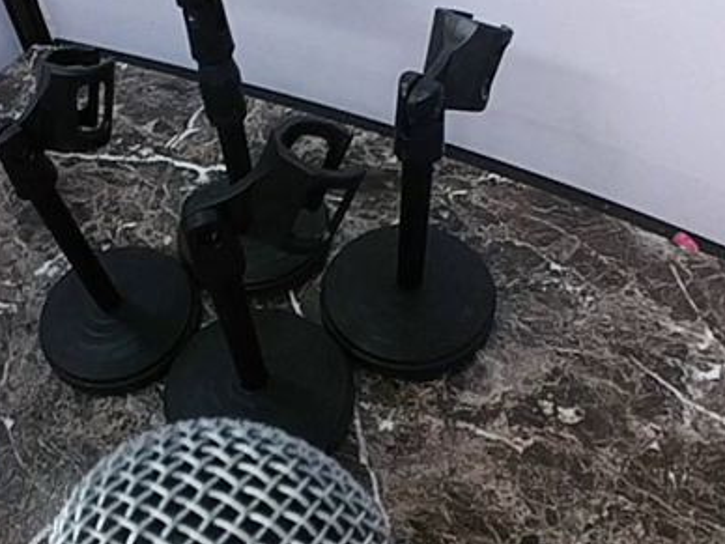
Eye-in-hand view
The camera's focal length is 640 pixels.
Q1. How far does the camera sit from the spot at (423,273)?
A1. 387mm

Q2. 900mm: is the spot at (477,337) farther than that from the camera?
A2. no

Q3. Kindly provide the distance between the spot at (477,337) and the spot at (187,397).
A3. 174mm

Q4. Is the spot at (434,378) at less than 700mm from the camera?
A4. yes

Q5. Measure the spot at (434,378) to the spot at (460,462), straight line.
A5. 55mm

